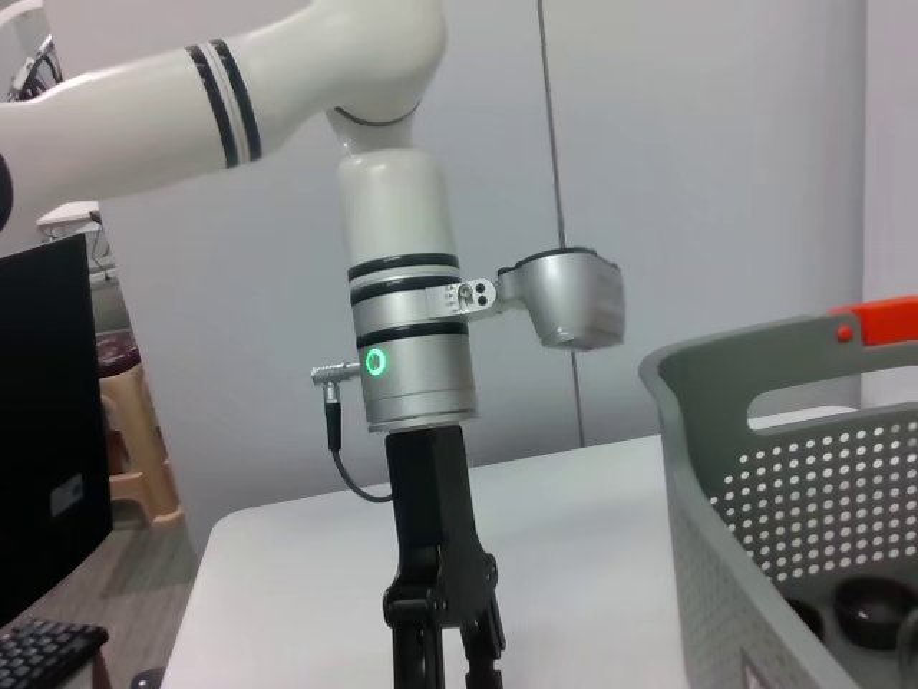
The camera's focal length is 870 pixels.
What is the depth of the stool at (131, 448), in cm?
228.3
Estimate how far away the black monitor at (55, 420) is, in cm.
90.8
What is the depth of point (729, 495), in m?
0.490
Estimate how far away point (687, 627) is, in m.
0.447
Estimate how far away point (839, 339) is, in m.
0.474
